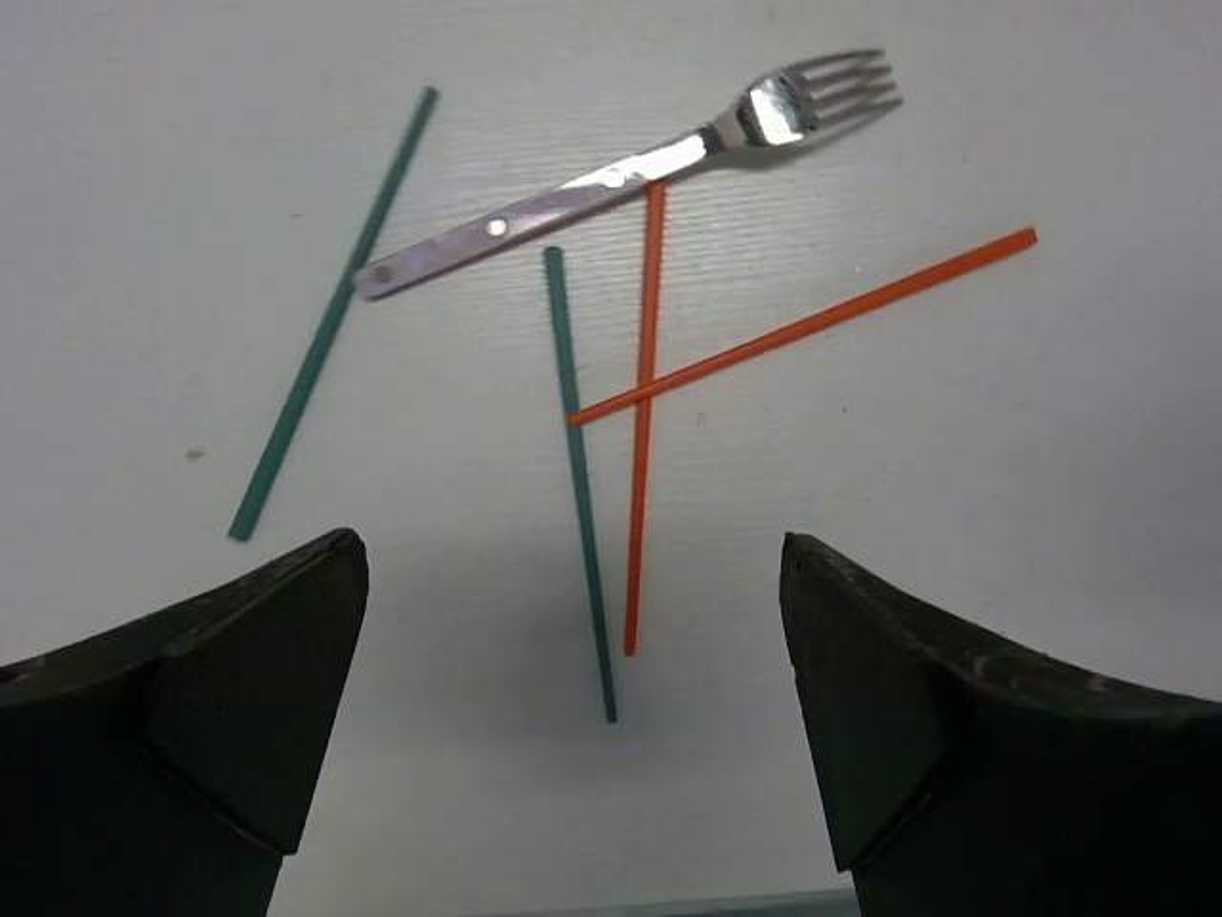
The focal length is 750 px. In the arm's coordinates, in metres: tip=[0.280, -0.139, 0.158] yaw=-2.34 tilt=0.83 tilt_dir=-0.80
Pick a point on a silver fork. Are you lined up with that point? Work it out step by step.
Silver fork: pixel (799, 100)
Where the gripper would land if it went straight down: (573, 487)
Error right in the picture ≈ 0.081 m
Error up in the picture ≈ 0.142 m
Picture right, in the arm's axes = (cos(yaw), sin(yaw)) = (cos(-2.34), sin(-2.34)) = (-0.696, -0.718)
Picture up, in the arm's axes = (-sin(yaw), cos(yaw)) = (0.718, -0.696)
Move = error right * picture right + error up * picture up = 0.081 * (-0.696, -0.718) + 0.142 * (0.718, -0.696) = (0.046, -0.157) m
Goal = tip + move = (0.280, -0.139) + (0.046, -0.157) = (0.326, -0.296) m
Length of the move = sqrt(0.046^2 + (-0.157)^2) = 0.164 m
Lined up (within 0.02 m)? 0.164 >= 0.02, so no
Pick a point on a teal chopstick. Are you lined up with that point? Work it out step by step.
Teal chopstick: pixel (249, 514)
Where the gripper would land if it went straight down: (573, 487)
Error right in the picture ≈ -0.128 m
Error up in the picture ≈ -0.011 m
Picture right, in the arm's axes = (cos(yaw), sin(yaw)) = (cos(-2.34), sin(-2.34)) = (-0.696, -0.718)
Picture up, in the arm's axes = (-sin(yaw), cos(yaw)) = (0.718, -0.696)
Move = error right * picture right + error up * picture up = -0.128 * (-0.696, -0.718) + (-0.011) * (0.718, -0.696) = (0.081, 0.100) m
Goal = tip + move = (0.280, -0.139) + (0.081, 0.100) = (0.361, -0.039) m
Length of the move = sqrt(0.081^2 + 0.100^2) = 0.129 m
Lined up (within 0.02 m)? 0.129 >= 0.02, so no
